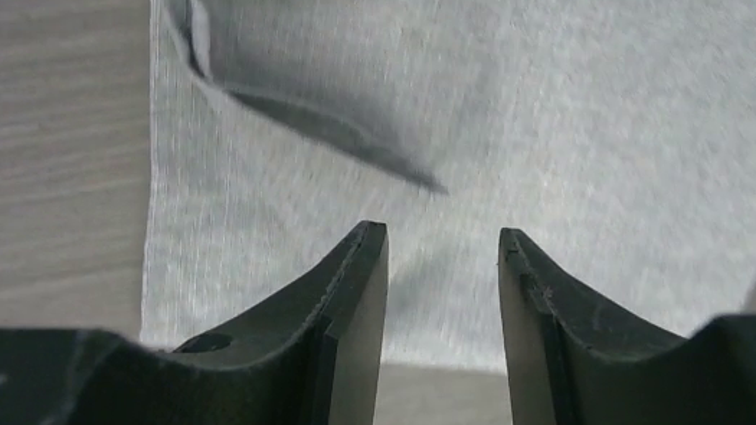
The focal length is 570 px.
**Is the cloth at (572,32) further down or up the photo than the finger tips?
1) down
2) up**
2)

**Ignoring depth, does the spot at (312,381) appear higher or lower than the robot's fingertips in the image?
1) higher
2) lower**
2)

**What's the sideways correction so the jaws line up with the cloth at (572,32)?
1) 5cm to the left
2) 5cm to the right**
2)

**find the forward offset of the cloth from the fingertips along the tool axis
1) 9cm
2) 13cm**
1)

